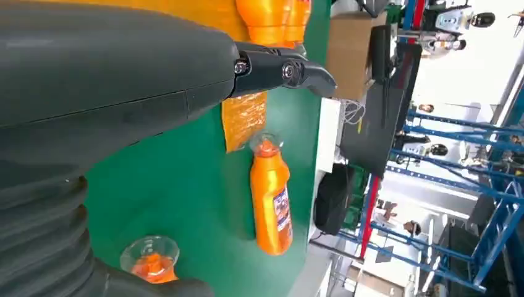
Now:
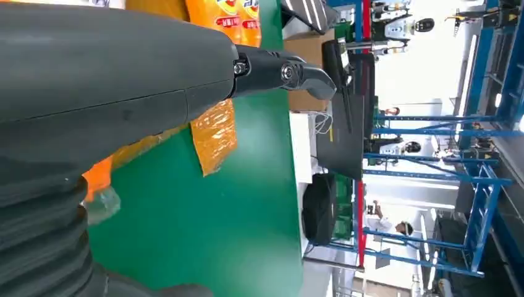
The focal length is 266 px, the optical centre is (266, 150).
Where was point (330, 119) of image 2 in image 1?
[362, 109]
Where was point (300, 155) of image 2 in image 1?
[325, 143]
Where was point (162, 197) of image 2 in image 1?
[183, 169]
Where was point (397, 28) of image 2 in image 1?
[451, 20]
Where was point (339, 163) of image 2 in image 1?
[363, 155]
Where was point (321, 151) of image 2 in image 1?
[346, 141]
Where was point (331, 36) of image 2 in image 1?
[383, 20]
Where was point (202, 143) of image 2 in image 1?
[231, 119]
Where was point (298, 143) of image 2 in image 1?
[325, 130]
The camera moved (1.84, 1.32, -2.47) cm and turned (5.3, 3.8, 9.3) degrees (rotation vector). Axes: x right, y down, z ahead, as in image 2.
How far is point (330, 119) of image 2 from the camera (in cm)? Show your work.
Match in image 1: (362, 109)
Lens distortion: small
Corrected for the turn = (362, 109) rotated by (-5.3, -3.8, -9.3) degrees = (336, 121)
Shift in x = 336 - 330 = 6 px, too small to triangulate
Depth by eye ~ 104.9 cm
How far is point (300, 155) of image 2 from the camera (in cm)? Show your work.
Match in image 1: (325, 143)
Lens distortion: small
Corrected for the turn = (325, 143) rotated by (-5.3, -3.8, -9.3) degrees = (307, 160)
Shift in x = 307 - 300 = 7 px, too small to triangulate
Depth by eye ~ 90.7 cm
